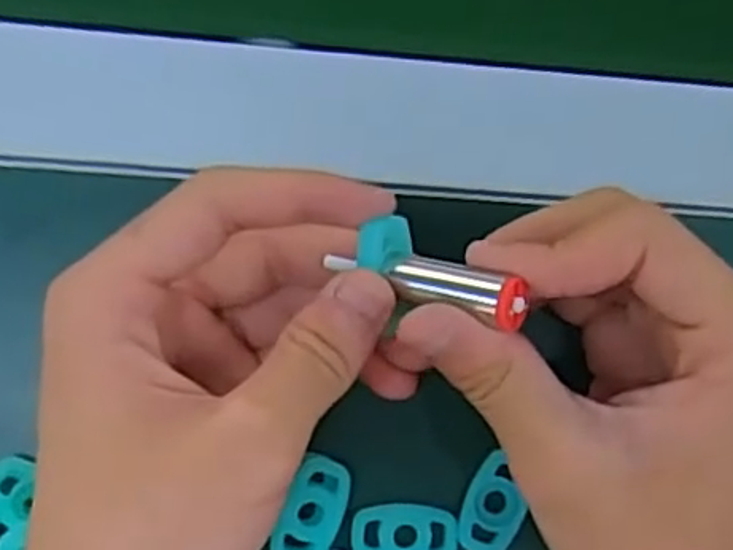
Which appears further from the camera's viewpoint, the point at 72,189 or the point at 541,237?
the point at 72,189

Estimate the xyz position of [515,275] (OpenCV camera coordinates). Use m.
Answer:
(0.037, 0.000, 0.236)

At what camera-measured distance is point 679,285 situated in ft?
0.75

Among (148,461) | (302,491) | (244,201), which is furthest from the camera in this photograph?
(302,491)

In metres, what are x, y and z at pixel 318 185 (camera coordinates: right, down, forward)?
(-0.012, -0.023, 0.247)

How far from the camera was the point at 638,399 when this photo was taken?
24.0 centimetres

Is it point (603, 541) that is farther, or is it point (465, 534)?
point (465, 534)

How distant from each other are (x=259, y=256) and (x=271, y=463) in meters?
0.07

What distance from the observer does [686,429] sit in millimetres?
232

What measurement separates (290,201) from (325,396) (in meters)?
0.05

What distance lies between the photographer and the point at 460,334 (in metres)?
0.23

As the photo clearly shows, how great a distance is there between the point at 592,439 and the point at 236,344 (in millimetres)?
101

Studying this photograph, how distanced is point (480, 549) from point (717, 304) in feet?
0.37

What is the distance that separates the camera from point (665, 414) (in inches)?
9.23

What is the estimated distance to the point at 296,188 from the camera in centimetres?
24.7

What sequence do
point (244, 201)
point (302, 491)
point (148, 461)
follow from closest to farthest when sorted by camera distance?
point (148, 461)
point (244, 201)
point (302, 491)

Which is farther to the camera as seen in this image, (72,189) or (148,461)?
(72,189)

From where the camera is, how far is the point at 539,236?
0.784 ft

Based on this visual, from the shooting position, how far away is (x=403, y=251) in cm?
25.5

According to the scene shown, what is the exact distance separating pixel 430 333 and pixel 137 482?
75 mm

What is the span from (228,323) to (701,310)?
129 millimetres

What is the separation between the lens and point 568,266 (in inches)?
9.24

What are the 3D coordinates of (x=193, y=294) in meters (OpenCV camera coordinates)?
(-0.046, 0.005, 0.263)
